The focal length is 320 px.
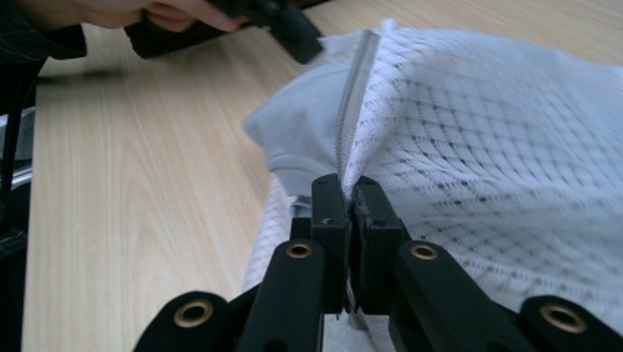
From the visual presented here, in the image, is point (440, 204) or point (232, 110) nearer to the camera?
point (440, 204)

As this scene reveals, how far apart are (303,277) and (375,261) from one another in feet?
0.068

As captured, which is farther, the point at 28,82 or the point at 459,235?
the point at 28,82

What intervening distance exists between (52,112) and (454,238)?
33.6 cm

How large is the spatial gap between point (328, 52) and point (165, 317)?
0.220 m

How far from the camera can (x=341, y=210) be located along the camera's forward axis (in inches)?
3.25

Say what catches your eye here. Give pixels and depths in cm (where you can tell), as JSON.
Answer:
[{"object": "garment", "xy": [301, 138]}, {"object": "zipper tape", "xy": [357, 81], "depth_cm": 12.3}]

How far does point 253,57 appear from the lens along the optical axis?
30.8 cm

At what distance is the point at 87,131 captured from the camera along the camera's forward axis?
0.263m

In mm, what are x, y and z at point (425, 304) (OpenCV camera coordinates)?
(20, 22, 55)

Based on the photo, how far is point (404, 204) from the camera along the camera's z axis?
0.138m

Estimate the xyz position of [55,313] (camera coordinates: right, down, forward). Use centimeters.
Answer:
(-14.0, 7.5, 17.3)

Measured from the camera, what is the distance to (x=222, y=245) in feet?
0.622

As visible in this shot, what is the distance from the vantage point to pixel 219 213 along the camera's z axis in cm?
20.3

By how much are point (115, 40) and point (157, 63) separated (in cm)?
8.3

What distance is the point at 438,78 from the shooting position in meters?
0.138

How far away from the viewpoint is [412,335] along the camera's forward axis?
0.065 meters

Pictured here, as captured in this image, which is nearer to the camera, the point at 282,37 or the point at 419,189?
the point at 419,189
